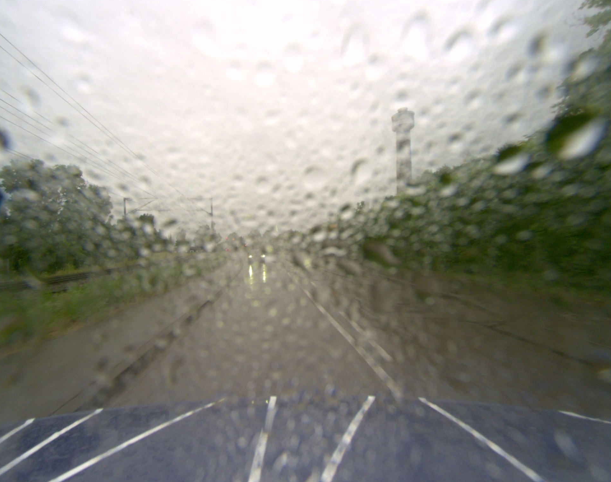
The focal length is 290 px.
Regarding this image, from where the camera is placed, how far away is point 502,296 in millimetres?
8801

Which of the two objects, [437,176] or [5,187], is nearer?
[5,187]

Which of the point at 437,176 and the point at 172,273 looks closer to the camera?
the point at 172,273

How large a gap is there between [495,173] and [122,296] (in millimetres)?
10949

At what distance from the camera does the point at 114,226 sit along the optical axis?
37445mm

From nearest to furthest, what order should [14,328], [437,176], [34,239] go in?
[14,328]
[34,239]
[437,176]

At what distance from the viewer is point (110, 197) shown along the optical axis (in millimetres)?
31464

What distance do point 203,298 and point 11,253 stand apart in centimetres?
2037

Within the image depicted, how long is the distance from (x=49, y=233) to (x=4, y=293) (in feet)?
36.0

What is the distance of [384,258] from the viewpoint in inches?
722

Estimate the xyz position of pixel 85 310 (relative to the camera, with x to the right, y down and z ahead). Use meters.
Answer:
(-4.46, 1.39, 5.34)

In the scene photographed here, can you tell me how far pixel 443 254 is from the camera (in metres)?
12.5

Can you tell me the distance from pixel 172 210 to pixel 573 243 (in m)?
32.9

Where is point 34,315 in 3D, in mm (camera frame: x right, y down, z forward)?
(-4394, 1210, 4192)

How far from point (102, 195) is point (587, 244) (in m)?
39.2

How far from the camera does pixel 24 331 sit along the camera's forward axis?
4.04 m

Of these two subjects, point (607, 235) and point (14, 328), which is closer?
point (14, 328)

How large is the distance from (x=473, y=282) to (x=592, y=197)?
4.48 meters

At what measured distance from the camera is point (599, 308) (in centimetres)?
655

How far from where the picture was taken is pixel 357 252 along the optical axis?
80.5 ft

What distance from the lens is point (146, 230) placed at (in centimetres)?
5648

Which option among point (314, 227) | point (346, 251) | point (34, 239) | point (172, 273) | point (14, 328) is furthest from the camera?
point (314, 227)

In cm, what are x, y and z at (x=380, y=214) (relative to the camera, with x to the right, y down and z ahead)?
(442, -157, 1837)
